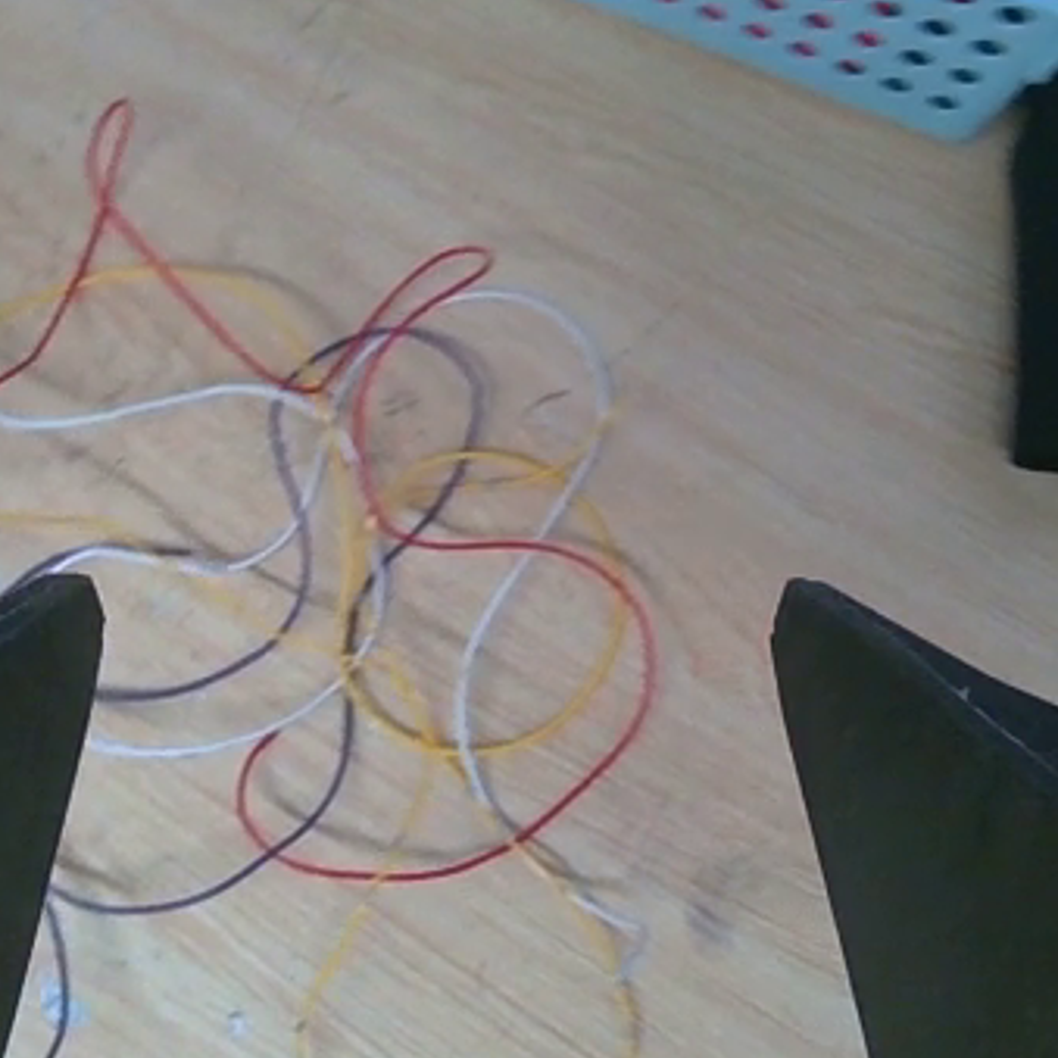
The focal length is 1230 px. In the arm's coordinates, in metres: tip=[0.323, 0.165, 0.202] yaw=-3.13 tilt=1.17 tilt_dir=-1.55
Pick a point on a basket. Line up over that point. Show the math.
Basket: pixel (891, 23)
Going straight down, the gripper lands at: (465, 733)
Gap right in the image ≈ 0.119 m
Gap up in the image ≈ 0.188 m
Image right, in the arm's axes = (cos(yaw), sin(yaw)) = (cos(-3.13), sin(-3.13)) = (-1.000, -0.012)
Image up, in the arm's axes = (-sin(yaw), cos(yaw)) = (0.012, -1.000)
Move = gap right * image right + gap up * image up = 0.119 * (-1.000, -0.012) + 0.188 * (0.012, -1.000) = (-0.117, -0.189) m
Goal = tip + move = (0.323, 0.165) + (-0.117, -0.189) = (0.206, -0.024) m
Length of the move = sqrt((-0.117)^2 + (-0.189)^2) = 0.222 m
Lined up before moving (within 0.02 m)? 0.222 >= 0.02, so no
